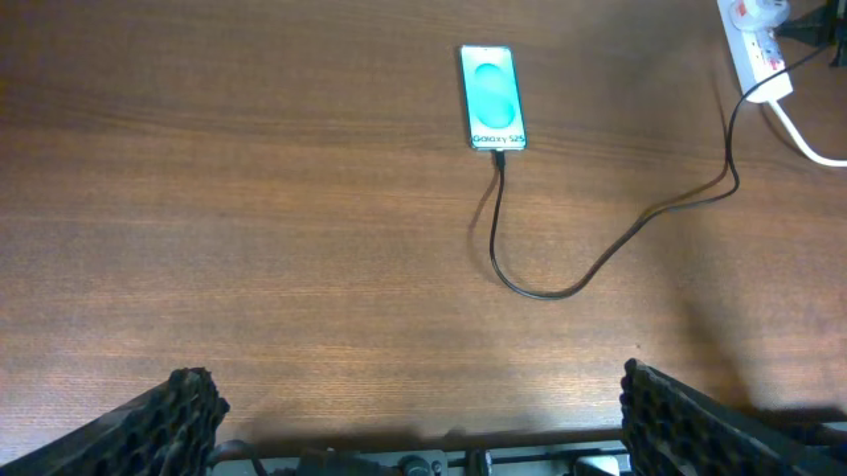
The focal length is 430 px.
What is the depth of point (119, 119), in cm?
45.0
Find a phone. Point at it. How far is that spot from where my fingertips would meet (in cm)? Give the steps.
Where the fingertips would meet: at (420, 390), depth ≈ 9.5 cm
Phone: at (492, 99), depth ≈ 53.2 cm
Ahead = object depth − fingertip depth = 53.2 − 9.5 = 43.7 cm
Right of the fingertips ≈ 8.6 cm
Down from the fingertips ≈ -20.6 cm
Straight-line distance = √(ahead² + right² + down²) = √(43.7² + 8.6² + (-20.6)²) = 49.1 cm
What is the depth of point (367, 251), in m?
0.46
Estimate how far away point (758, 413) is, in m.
0.48
